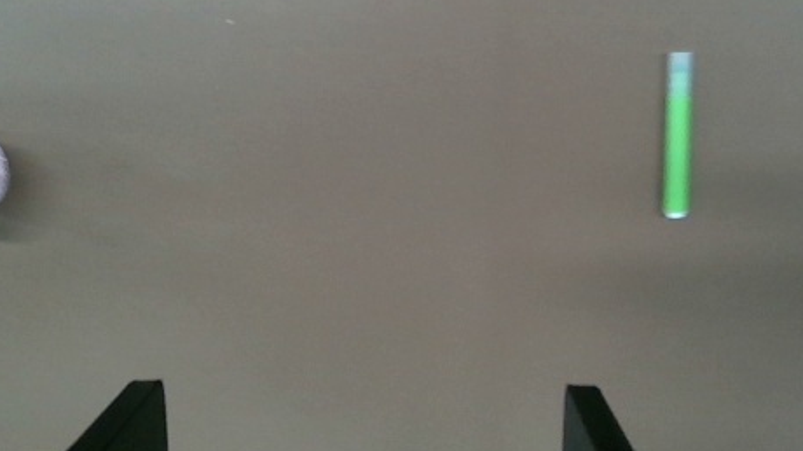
For the TCP to aim directly at the green pen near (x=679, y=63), the required in-plane correction is 21.8 cm right and 8.8 cm up.
